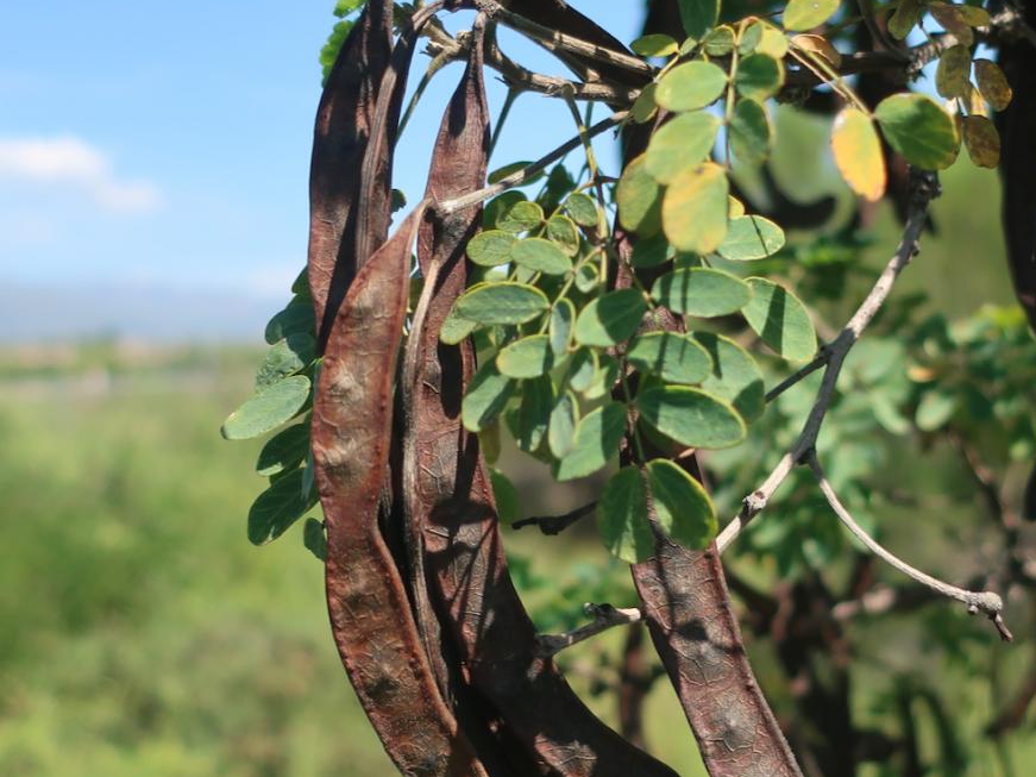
> How far is the thin twig at (839, 358) from where the picture was taken? (Unit: cm) Just the number.
28.1
> Please tell me the depth of the yellowing leaf at (859, 154) as seen from the camera. (Unit: cm) Just the number.
26.5
> Distance between the yellowing leaf at (859, 154) and the curled seed pod at (477, 538) please
(Unit: cm) Just the number.
7.6
